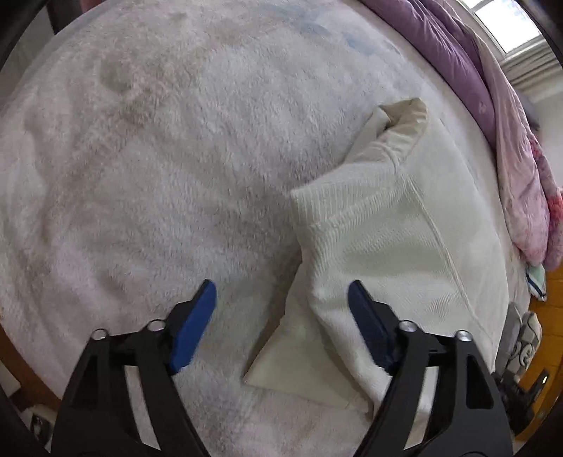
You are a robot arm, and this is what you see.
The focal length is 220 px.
When the spot at pixel (x=404, y=230) and the spot at pixel (x=340, y=76) are compared by distance to the camera, the closer is the spot at pixel (x=404, y=230).
When the spot at pixel (x=357, y=343) and the cream knit garment at (x=393, y=225) are compared by distance to the camera, the closer is the spot at pixel (x=357, y=343).
When the spot at pixel (x=340, y=380) and the spot at pixel (x=127, y=332) are compared by distance to the camera, the closer is the spot at pixel (x=127, y=332).
When the spot at pixel (x=227, y=72) and the spot at pixel (x=157, y=283) are compared by distance to the camera, the closer is the spot at pixel (x=157, y=283).
Seen from the camera, the fluffy white blanket at (x=169, y=168) lies at a depth of 159mm.
The fluffy white blanket at (x=169, y=168) and the cream knit garment at (x=393, y=225) sit about 198mm from each other.
